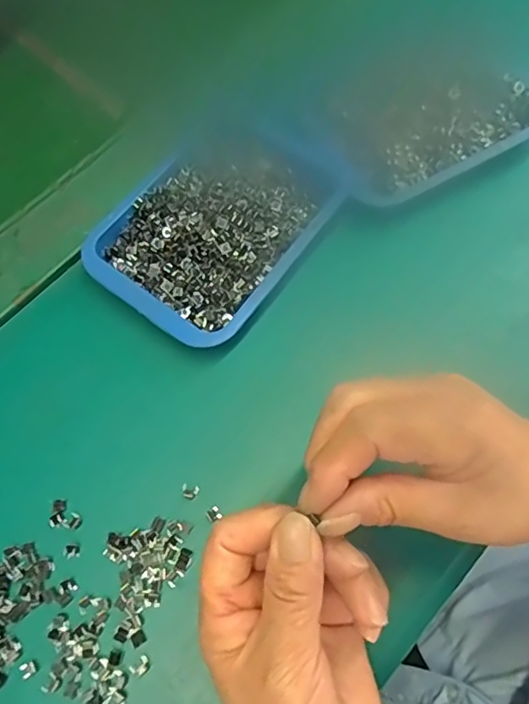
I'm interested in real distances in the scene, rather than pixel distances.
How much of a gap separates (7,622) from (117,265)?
0.690ft

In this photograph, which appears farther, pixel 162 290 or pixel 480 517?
pixel 162 290

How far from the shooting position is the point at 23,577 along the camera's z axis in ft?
0.967

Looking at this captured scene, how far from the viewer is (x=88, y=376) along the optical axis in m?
0.357

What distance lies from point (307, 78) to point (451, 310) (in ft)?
1.676

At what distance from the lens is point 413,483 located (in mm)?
213

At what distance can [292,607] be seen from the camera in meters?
0.203

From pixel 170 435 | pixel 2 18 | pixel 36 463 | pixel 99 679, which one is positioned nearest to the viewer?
pixel 99 679

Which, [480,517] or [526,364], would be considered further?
[526,364]

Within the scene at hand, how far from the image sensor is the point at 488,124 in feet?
1.184

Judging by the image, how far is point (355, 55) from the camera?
2.234 feet

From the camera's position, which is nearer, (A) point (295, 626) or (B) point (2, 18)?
(A) point (295, 626)

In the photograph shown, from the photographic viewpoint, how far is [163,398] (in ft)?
1.204

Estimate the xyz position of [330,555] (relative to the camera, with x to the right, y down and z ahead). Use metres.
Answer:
(0.027, 0.081, 0.220)

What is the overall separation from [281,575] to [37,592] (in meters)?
0.158

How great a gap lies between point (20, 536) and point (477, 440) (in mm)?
246

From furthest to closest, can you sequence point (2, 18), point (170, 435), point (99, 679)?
point (2, 18)
point (170, 435)
point (99, 679)

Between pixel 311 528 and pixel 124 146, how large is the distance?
309 mm

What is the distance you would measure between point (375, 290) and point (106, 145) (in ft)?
0.735

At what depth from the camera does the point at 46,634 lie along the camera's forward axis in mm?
283

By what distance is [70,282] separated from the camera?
369 millimetres

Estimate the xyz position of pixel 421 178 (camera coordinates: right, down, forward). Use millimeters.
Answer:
(102, -113, 357)

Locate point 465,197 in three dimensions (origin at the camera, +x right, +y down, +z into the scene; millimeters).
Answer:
(133, -103, 365)
